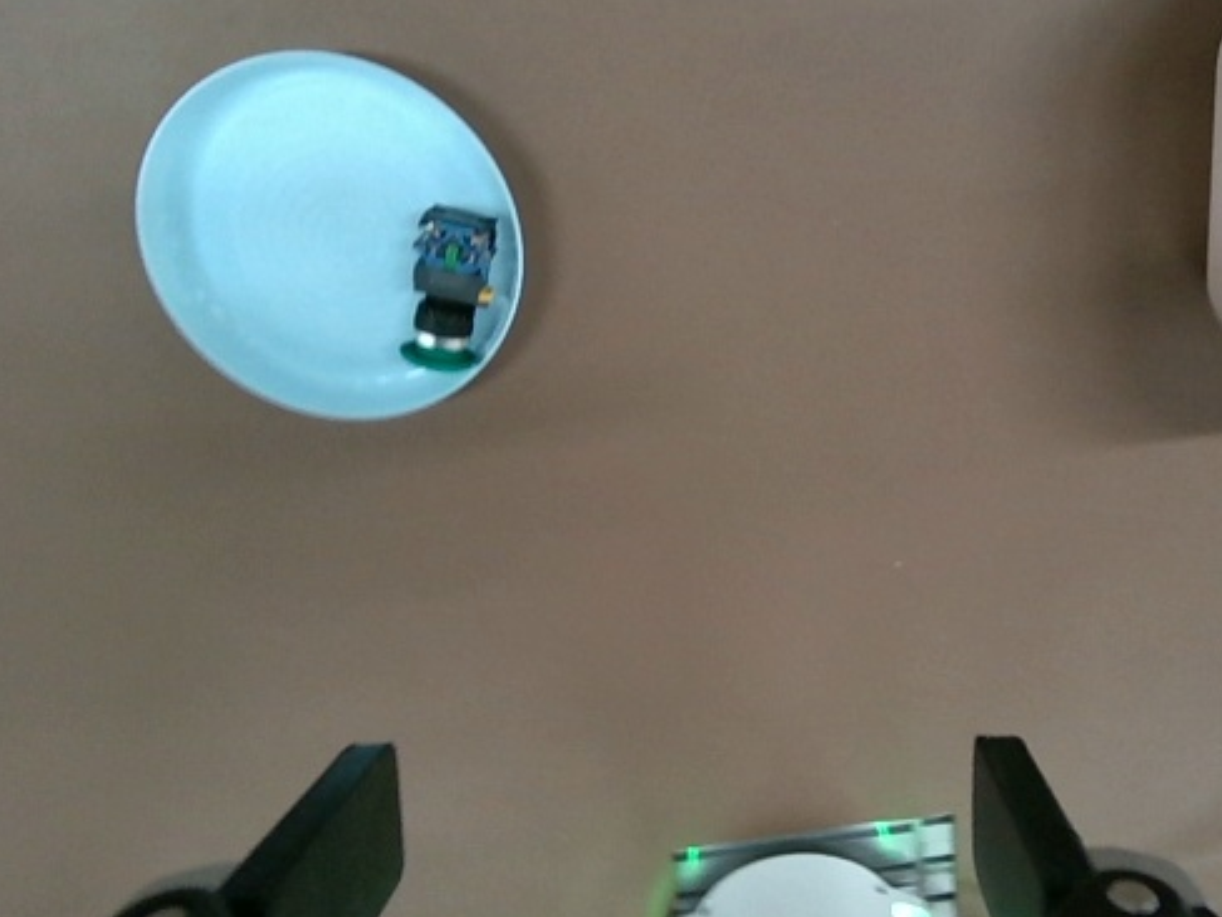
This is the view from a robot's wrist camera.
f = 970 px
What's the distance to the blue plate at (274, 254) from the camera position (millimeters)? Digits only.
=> 494
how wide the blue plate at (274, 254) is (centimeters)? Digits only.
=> 18.6
